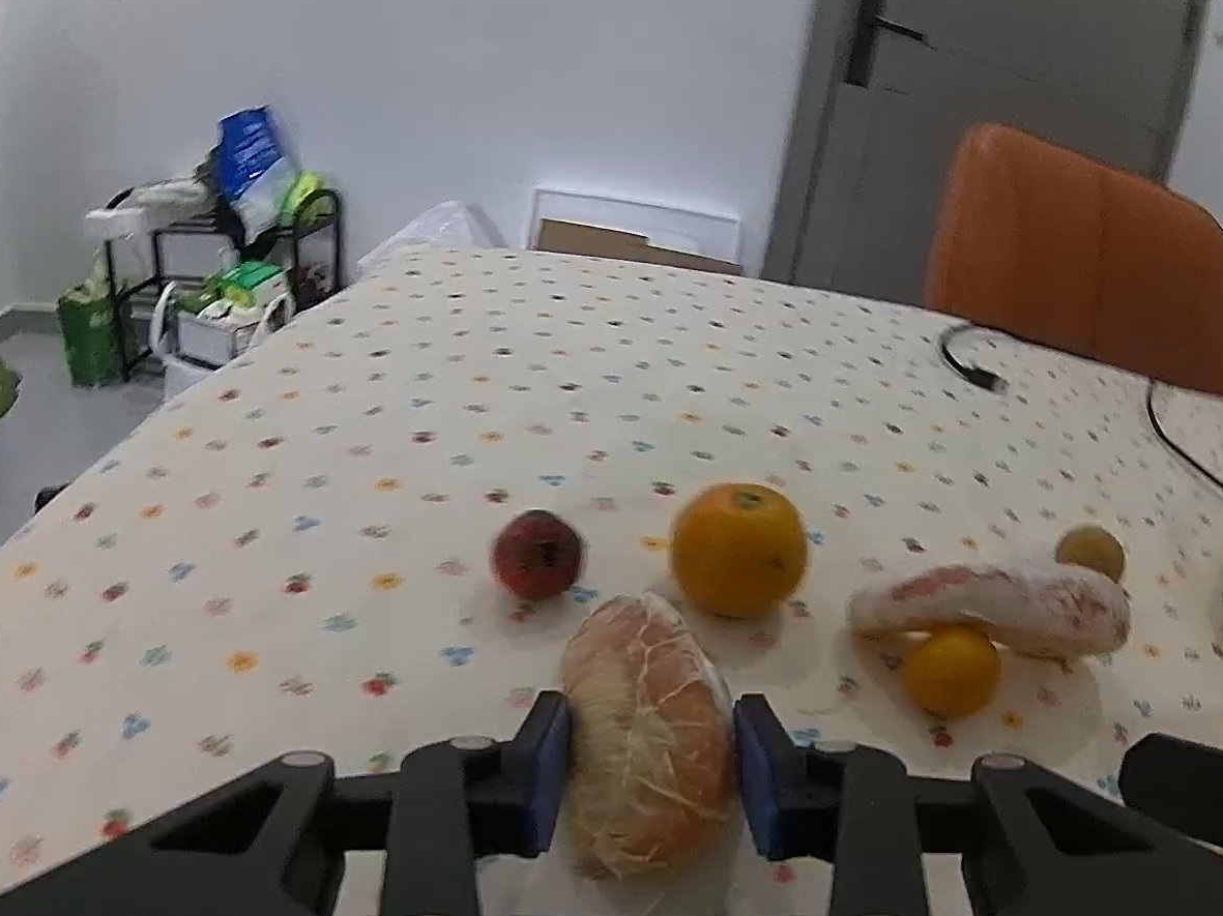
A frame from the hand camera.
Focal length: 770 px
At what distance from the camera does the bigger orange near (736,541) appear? It's roughly 20.0 centimetres from the lens.
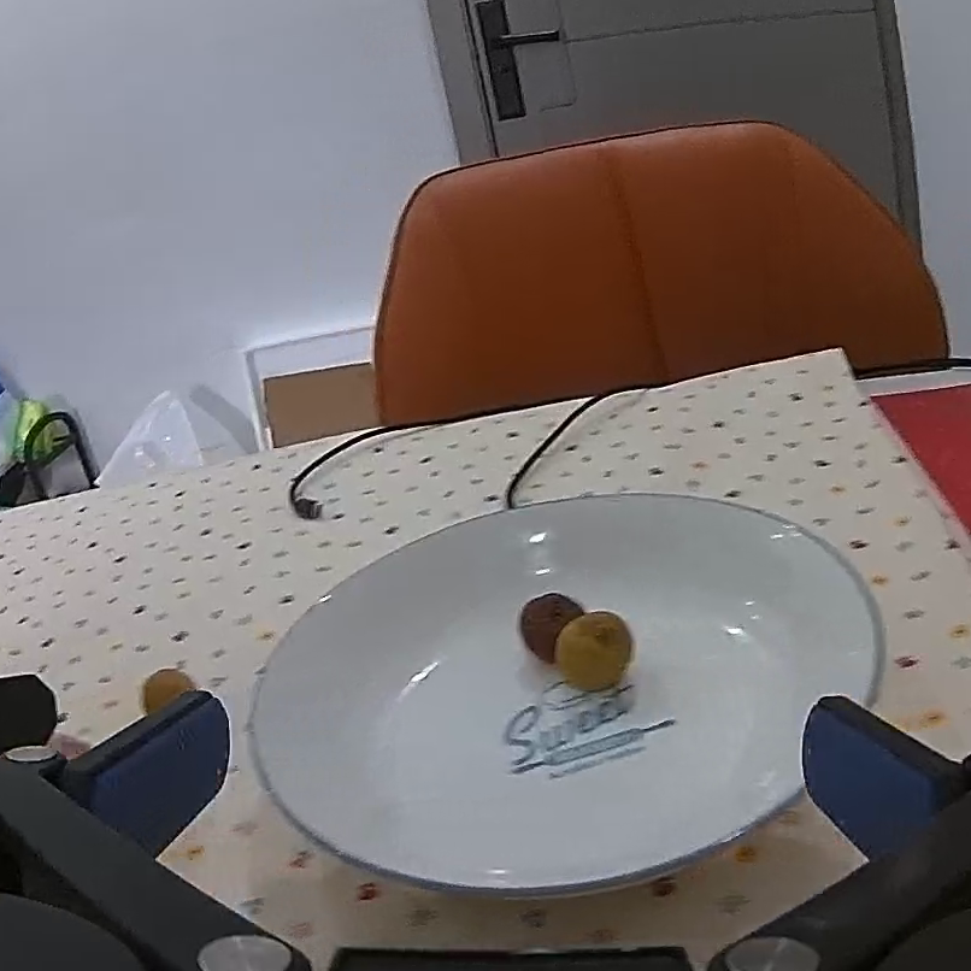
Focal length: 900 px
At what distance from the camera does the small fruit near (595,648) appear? It's roughly 30.5 centimetres from the lens.
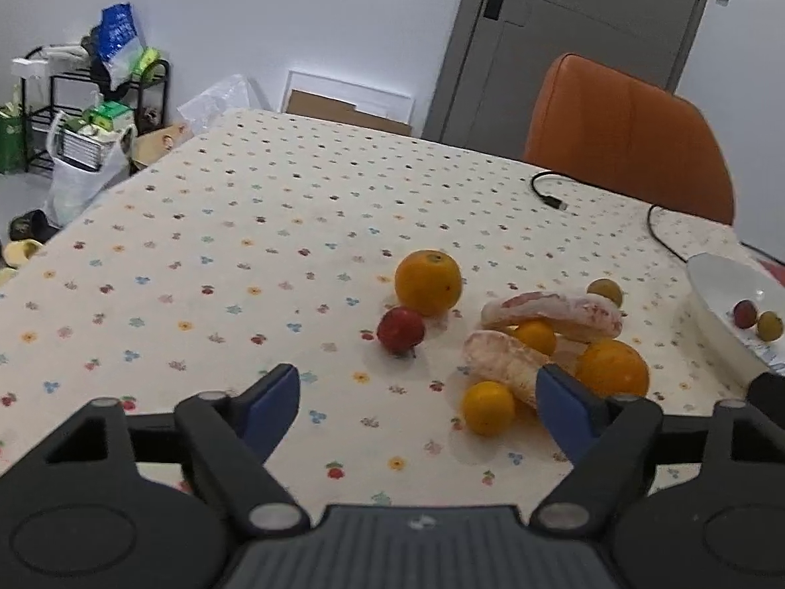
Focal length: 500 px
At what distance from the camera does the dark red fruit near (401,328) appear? It's roughly 24.0 centimetres from the lens.
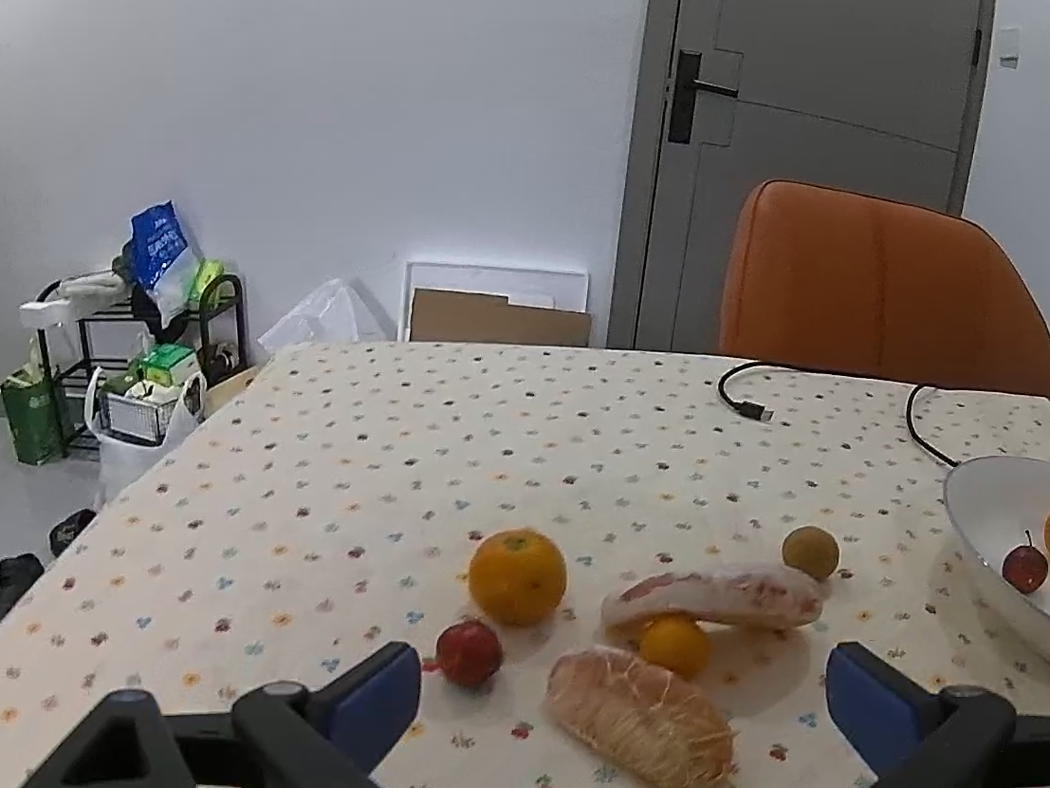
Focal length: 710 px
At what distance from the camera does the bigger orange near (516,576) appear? It's roughly 26.3 centimetres from the lens.
